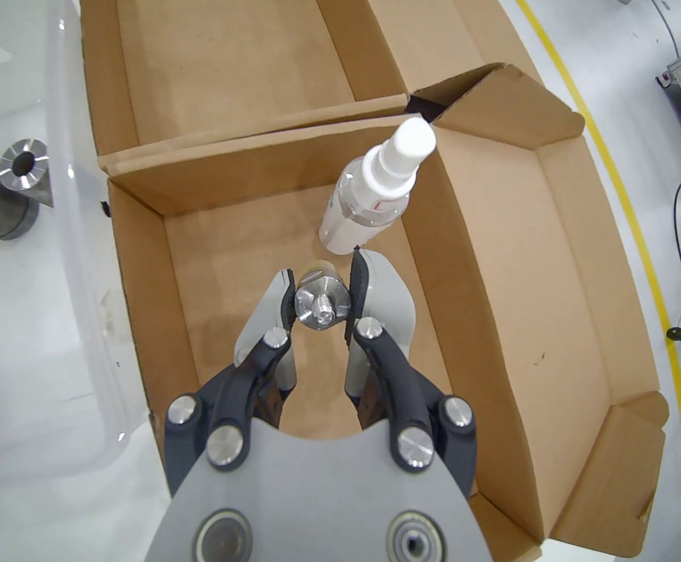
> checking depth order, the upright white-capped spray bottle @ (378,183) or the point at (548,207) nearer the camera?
the upright white-capped spray bottle @ (378,183)
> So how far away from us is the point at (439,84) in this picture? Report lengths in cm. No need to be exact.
around 17 centimetres
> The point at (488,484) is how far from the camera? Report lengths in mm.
around 208 millimetres
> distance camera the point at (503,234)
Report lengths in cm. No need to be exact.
around 20 centimetres
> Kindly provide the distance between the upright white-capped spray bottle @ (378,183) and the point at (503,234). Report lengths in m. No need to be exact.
around 0.14 metres
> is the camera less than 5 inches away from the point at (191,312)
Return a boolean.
false
